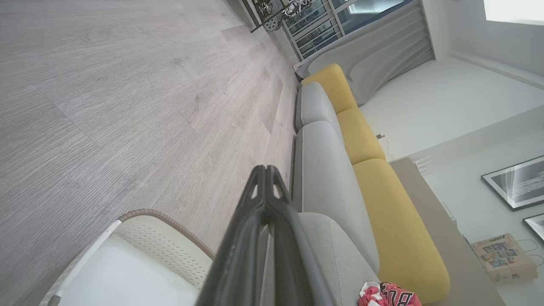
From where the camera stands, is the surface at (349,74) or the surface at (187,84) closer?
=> Closer: the surface at (187,84)
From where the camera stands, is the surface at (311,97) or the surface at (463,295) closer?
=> Closer: the surface at (463,295)
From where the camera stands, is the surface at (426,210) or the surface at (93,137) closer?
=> Closer: the surface at (93,137)
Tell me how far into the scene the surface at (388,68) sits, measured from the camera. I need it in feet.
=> 10.8 ft, roughly.
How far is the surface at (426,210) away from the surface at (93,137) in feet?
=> ~6.8 ft
